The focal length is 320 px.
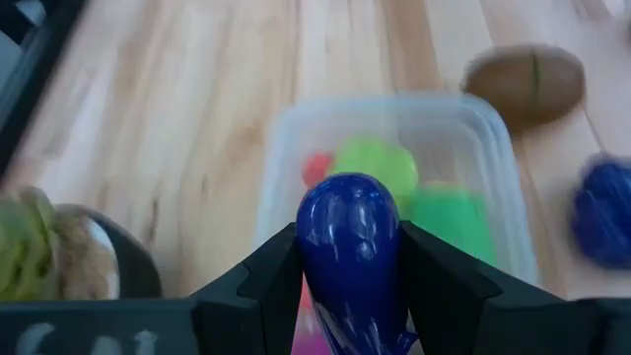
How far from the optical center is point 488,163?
15.8 cm

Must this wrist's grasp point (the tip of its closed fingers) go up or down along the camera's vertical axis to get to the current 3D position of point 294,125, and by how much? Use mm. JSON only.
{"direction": "up", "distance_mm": 50}

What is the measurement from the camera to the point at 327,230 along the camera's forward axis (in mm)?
87

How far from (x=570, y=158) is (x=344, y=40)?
18.8 centimetres

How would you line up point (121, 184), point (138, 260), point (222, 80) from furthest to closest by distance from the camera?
1. point (222, 80)
2. point (121, 184)
3. point (138, 260)

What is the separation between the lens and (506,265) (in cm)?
13.9

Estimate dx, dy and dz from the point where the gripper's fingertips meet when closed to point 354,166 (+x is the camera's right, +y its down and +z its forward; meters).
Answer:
(0.009, -0.027, 0.064)

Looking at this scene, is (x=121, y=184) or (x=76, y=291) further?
(x=121, y=184)

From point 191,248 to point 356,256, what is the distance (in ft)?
0.535

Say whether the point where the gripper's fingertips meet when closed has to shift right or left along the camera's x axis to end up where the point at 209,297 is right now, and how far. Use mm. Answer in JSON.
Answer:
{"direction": "left", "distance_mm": 30}

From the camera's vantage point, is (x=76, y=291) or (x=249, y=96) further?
(x=249, y=96)

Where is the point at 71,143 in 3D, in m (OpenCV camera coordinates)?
(-0.212, -0.033, 0.271)

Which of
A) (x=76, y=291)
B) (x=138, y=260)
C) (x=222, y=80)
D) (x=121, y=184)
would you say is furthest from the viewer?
(x=222, y=80)

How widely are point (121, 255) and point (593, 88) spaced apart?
0.312m

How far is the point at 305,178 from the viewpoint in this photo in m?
0.203

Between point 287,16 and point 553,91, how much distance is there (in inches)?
8.91

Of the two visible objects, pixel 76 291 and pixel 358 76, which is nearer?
pixel 76 291

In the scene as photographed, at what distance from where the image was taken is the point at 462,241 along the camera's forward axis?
0.134 m

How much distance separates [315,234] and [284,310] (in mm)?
22

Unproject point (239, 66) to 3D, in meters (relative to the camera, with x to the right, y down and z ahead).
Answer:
(-0.070, -0.101, 0.280)

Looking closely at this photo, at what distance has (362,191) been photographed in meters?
0.091

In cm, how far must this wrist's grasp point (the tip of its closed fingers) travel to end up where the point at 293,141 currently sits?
9.0

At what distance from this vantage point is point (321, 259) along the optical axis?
0.286 ft

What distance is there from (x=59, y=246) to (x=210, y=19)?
0.253 m

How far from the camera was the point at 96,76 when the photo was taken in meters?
0.303

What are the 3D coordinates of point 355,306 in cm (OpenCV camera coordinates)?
(1.0, 3.4, 8.7)

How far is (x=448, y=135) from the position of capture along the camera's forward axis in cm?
17.9
